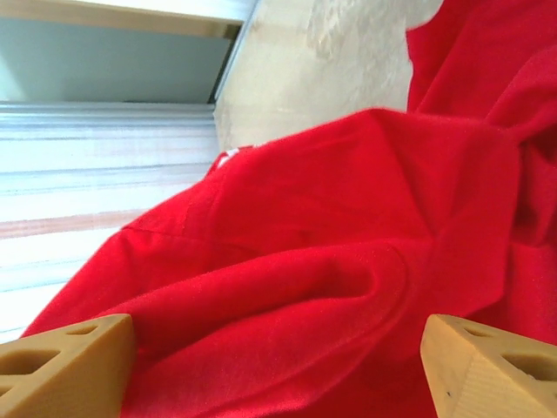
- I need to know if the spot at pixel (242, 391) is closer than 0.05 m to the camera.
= No.
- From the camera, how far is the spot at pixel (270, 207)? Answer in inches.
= 5.2
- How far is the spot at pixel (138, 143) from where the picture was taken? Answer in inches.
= 32.0
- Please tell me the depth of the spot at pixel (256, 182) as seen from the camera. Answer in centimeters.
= 13.2
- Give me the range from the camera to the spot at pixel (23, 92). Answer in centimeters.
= 73.9
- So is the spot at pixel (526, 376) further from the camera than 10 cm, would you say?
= No.
